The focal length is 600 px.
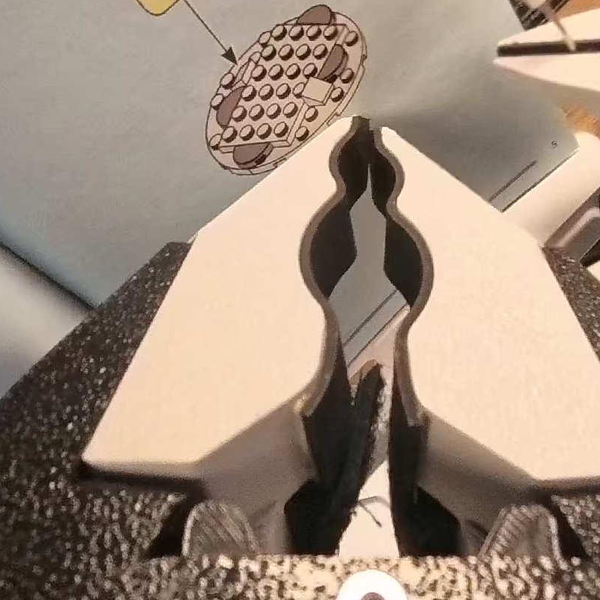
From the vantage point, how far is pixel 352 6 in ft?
0.404

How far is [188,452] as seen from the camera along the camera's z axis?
0.071 m

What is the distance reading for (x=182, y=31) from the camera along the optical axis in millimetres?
113

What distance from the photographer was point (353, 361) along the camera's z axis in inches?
6.95

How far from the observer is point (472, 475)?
7.1 centimetres

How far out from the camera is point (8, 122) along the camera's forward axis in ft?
0.362
